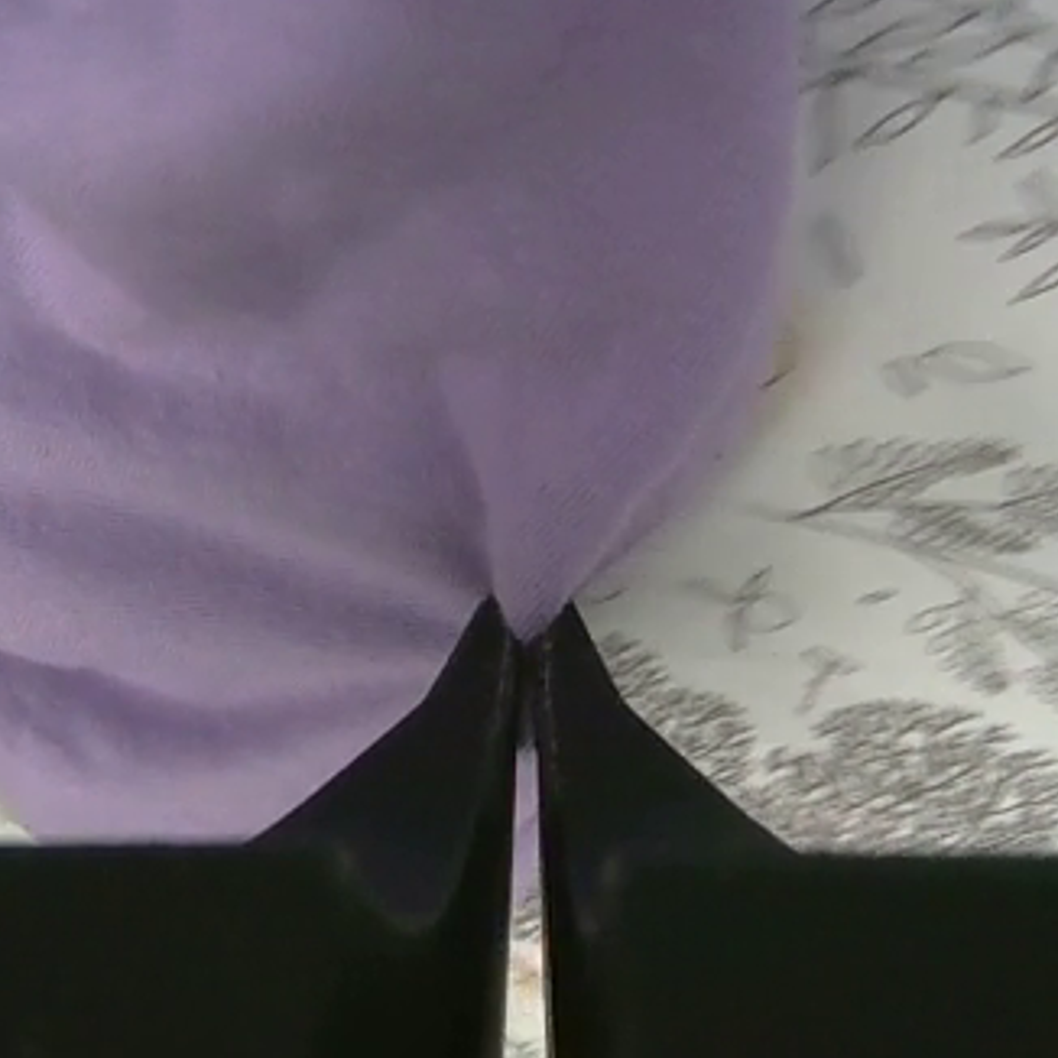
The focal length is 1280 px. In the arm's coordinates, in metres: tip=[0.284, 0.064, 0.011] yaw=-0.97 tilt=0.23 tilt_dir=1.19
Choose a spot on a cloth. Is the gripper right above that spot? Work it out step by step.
Cloth: pixel (144, 150)
Spot straight below the gripper: (528, 622)
Gap right in the image ≈ -0.033 m
Gap up in the image ≈ 0.060 m
Image right, in the arm's axes = (cos(yaw), sin(yaw)) = (cos(-0.97), sin(-0.97)) = (0.565, -0.825)
Image up, in the arm's axes = (-sin(yaw), cos(yaw)) = (0.825, 0.565)
Move = gap right · image right + gap up · image up = -0.033 · (0.565, -0.825) + 0.060 · (0.825, 0.565) = (0.031, 0.061) m
Goal = tip + move = (0.284, 0.064) + (0.031, 0.061) = (0.315, 0.125) m
Distance to move = √(0.031² + 0.061²) = 0.068 m
Lined up (within 0.02 m)? 0.068 ≥ 0.02, so no
